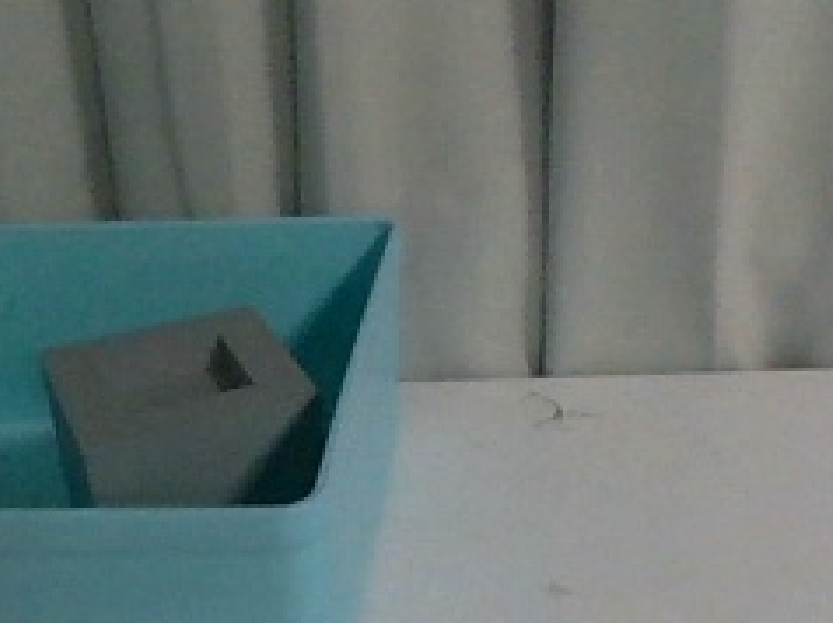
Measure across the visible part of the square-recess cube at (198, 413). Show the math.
Physical size ~ 9.4 cm
Endpoints: (60, 443), (313, 389)
Size in the image = sqrt((313 - 60)**2 + (443 - 389)**2) = 259 px
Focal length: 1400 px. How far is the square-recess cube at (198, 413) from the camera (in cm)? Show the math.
Depth = focal length * physical size / size in the image = 1400 * 9.4 / 259 = 50.8 cm
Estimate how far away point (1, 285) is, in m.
0.637
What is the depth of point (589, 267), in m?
0.675
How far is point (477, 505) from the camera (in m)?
0.609
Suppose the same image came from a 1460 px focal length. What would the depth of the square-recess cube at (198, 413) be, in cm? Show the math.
Depth = focal length * physical size / size in the image = 1460 * 9.4 / 259 = 53.0 cm
